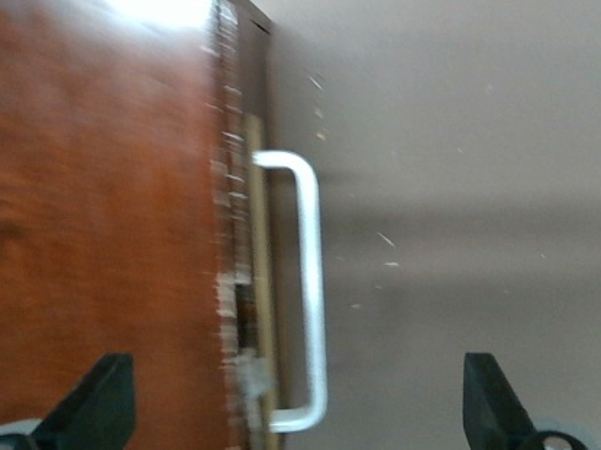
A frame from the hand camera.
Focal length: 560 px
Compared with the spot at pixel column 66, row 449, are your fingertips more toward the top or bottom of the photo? top
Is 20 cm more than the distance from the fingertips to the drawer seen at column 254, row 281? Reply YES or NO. YES
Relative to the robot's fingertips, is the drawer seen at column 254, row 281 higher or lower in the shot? higher
